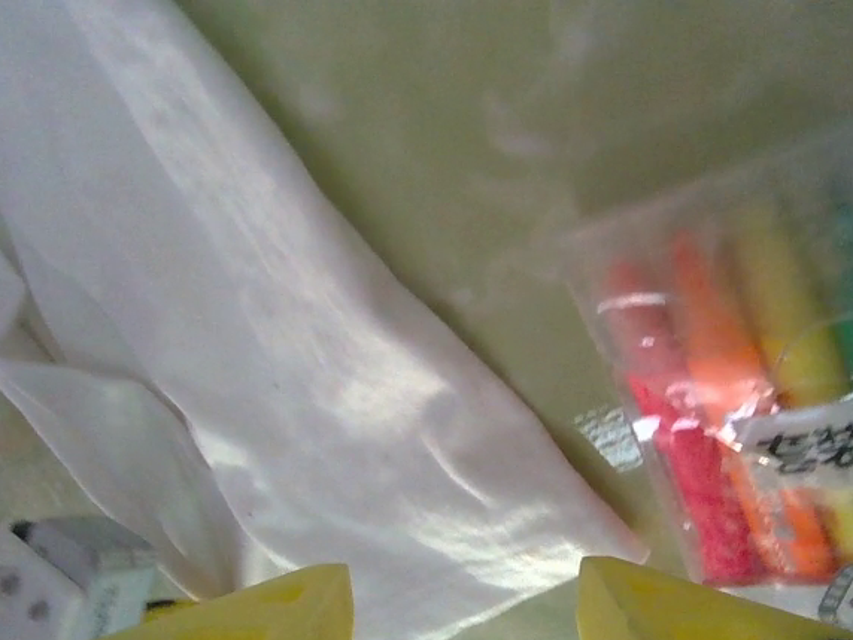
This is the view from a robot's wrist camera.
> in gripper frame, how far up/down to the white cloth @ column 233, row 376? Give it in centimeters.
Move the gripper 2.8 cm down.
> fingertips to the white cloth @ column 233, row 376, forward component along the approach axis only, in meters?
0.131 m in the pointing direction.
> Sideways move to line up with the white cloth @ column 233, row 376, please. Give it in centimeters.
Something like 8.7 cm left.
